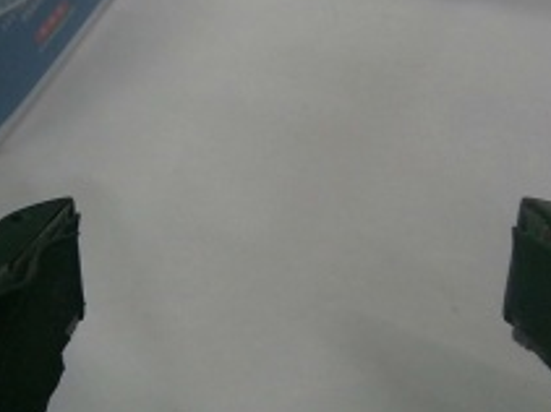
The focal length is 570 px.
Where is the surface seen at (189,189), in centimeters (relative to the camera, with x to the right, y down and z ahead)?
(-2.7, -0.5, 17.5)

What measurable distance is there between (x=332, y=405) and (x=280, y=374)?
1.5cm

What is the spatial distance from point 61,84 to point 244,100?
7.2 cm

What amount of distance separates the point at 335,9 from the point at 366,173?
70 millimetres

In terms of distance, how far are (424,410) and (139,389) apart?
7.1 centimetres

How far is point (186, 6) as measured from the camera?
8.50 inches

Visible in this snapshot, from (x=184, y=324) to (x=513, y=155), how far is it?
10.4 cm

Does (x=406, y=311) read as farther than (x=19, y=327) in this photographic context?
Yes

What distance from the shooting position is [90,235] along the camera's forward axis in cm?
17.2

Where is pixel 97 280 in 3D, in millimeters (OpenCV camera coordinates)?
(-52, 22, 164)

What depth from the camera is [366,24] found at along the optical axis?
0.197 m

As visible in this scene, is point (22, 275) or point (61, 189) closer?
point (22, 275)

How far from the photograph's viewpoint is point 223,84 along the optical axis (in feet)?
0.634

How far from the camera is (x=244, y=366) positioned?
0.479 ft

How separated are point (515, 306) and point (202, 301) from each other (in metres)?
0.087

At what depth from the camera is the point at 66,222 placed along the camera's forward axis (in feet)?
0.293

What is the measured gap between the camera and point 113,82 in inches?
7.97

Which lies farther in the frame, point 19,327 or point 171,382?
point 171,382

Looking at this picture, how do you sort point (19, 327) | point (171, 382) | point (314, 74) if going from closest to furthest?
1. point (19, 327)
2. point (171, 382)
3. point (314, 74)

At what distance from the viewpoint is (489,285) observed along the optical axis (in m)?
0.148

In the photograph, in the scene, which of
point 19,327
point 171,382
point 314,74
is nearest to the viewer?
point 19,327

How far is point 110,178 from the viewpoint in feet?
0.595

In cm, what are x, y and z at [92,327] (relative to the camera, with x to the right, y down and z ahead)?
(-5.1, 3.4, 15.7)
